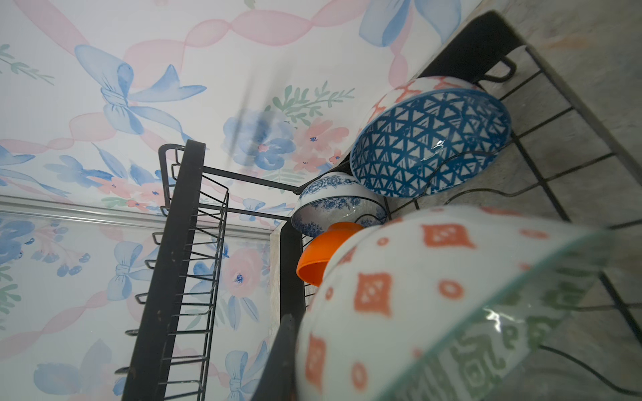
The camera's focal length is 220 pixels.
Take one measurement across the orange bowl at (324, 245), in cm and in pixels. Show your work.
Physical size: about 8.5 cm
Opposite edges: (302, 279), (346, 222)
Size in the image = sqrt((346 - 302)^2 + (279 - 222)^2) = 72 px
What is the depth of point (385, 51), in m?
0.288
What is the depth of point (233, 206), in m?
0.637
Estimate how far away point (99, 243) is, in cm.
59.3
